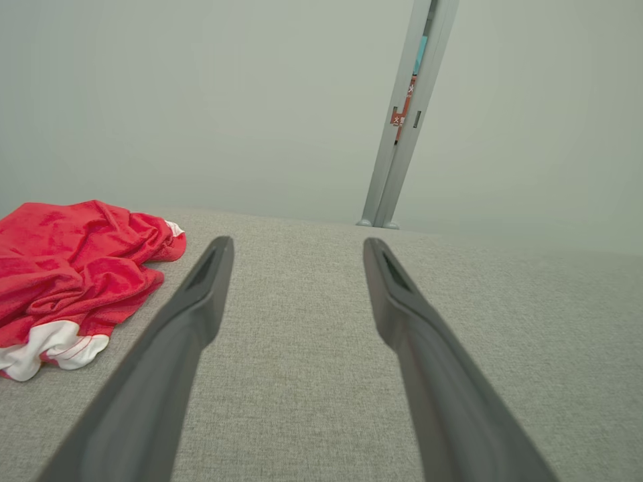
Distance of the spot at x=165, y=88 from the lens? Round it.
The spot at x=165, y=88 sits about 61 centimeters away.
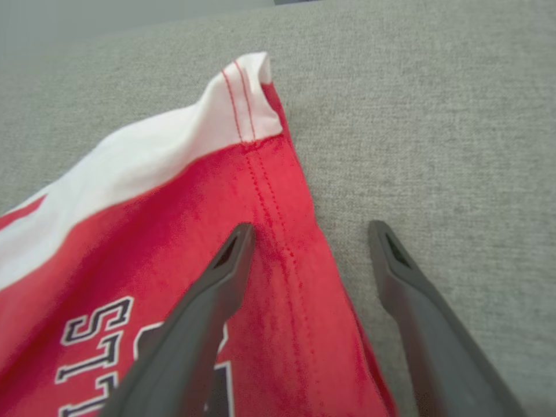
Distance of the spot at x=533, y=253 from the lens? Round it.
The spot at x=533, y=253 sits about 8 centimeters away.
